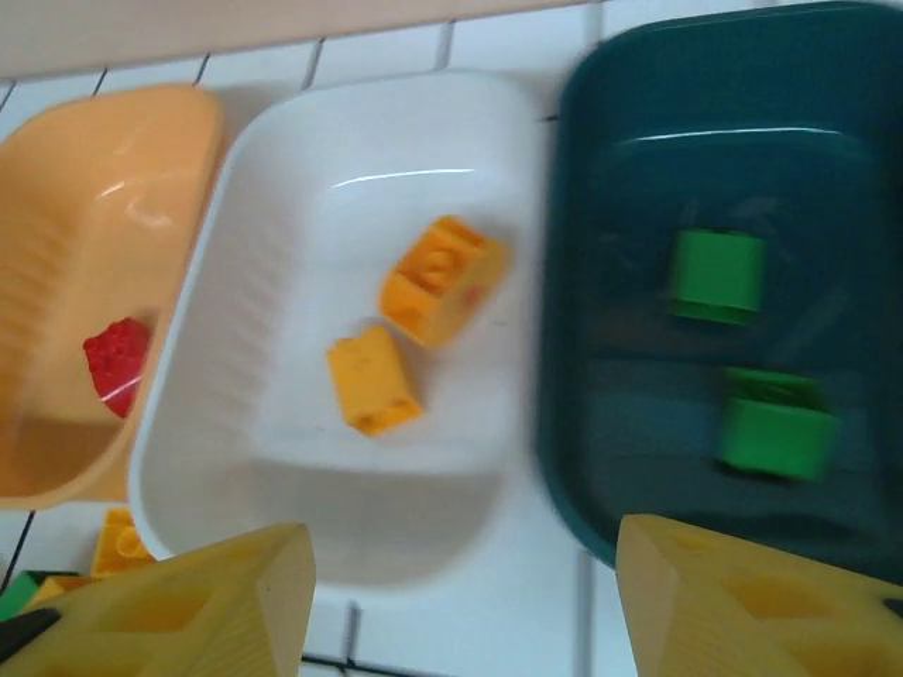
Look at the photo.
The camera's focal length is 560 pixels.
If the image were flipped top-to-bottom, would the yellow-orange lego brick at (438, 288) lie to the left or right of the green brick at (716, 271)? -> left
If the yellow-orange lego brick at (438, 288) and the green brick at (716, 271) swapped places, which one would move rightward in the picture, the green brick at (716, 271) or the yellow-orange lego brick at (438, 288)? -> the yellow-orange lego brick
